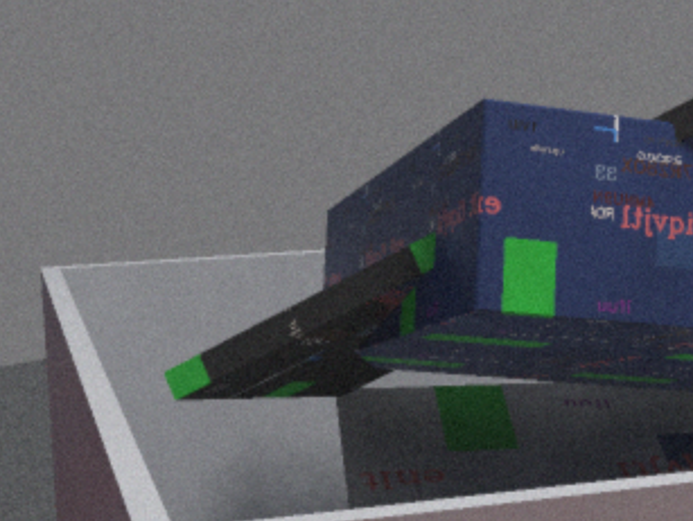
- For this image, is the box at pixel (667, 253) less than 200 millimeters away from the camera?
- No
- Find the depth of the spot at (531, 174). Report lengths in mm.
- 472 millimeters
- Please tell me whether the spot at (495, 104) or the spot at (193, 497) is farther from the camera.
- The spot at (193, 497)
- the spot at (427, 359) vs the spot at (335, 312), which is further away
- The spot at (427, 359)
